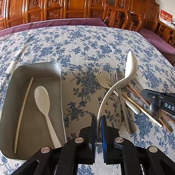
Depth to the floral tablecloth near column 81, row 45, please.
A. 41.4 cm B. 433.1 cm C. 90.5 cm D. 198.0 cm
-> A
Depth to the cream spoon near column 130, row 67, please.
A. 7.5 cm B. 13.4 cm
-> B
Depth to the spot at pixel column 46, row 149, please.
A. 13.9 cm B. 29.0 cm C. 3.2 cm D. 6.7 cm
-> D
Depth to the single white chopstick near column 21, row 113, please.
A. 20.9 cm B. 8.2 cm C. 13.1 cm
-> A
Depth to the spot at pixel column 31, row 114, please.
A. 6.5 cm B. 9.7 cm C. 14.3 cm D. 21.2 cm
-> D
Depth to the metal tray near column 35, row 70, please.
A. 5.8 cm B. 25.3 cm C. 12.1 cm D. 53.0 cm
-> B
